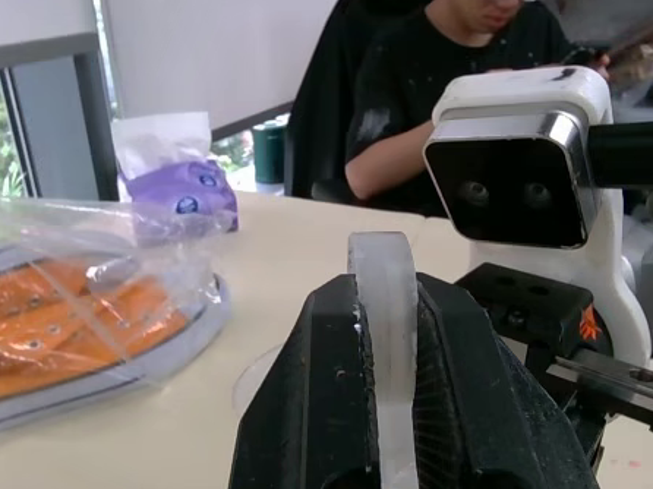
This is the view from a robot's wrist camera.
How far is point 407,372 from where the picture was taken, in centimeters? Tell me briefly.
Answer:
Point 407,372 appears at a camera distance of 9.2 cm.
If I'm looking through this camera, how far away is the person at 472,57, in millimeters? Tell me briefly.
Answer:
The person at 472,57 sits 1026 mm from the camera.
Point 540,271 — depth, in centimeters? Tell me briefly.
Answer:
The camera is separated from point 540,271 by 18.1 cm.
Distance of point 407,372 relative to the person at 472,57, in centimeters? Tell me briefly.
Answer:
The real-world distance between the person at 472,57 and point 407,372 is approximately 102.8 cm.
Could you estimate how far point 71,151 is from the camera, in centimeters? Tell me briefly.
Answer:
Point 71,151 sits 98.1 cm from the camera.
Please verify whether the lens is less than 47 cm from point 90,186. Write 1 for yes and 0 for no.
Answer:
0
